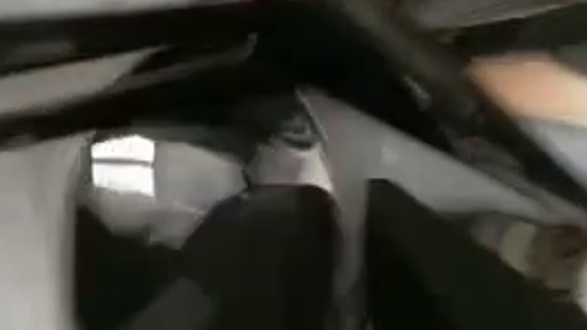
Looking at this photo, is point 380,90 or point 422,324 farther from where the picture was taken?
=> Point 380,90.
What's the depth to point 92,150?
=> About 10.7 cm.
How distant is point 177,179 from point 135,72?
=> About 1.7 cm.
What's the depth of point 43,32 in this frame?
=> About 9.9 cm.
